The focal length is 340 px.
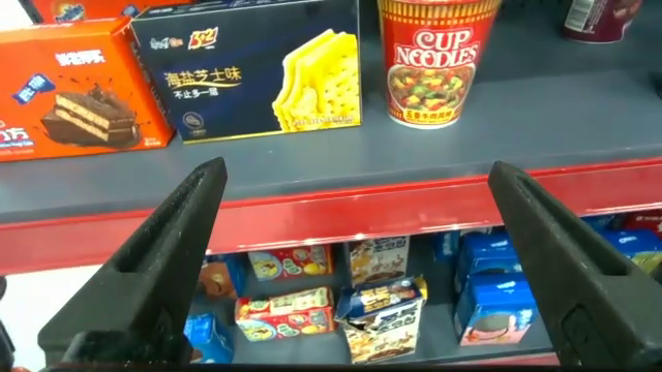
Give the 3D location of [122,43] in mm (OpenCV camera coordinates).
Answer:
(-151, -108, 242)

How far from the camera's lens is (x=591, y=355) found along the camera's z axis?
7.4 centimetres

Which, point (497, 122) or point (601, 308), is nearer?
point (601, 308)

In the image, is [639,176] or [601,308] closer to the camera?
[601,308]

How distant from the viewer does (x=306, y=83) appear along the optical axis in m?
0.269

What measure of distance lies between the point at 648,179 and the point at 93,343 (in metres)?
0.347

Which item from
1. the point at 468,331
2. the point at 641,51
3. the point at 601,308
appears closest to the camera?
the point at 601,308

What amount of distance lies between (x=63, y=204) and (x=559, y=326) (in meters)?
0.325

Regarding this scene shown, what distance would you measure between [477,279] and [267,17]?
17.90 inches

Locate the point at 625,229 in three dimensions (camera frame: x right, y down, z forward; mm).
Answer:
(484, 62, 548)

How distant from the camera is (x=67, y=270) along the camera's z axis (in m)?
0.284

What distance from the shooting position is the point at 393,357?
21.53 inches

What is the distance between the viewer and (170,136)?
30.4 cm

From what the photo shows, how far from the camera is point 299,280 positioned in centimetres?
66.3

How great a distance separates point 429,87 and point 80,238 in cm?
30.0

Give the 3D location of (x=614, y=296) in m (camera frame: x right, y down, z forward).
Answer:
(0.060, 0.022, 0.071)

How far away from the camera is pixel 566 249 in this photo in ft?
0.274

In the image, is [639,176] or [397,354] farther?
[397,354]

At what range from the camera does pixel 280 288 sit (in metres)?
0.654

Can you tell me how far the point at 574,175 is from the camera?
0.823 ft

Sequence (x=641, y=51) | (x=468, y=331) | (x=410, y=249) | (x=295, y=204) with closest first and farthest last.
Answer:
(x=295, y=204)
(x=641, y=51)
(x=468, y=331)
(x=410, y=249)

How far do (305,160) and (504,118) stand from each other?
0.594ft

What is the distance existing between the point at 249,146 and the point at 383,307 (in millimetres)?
289
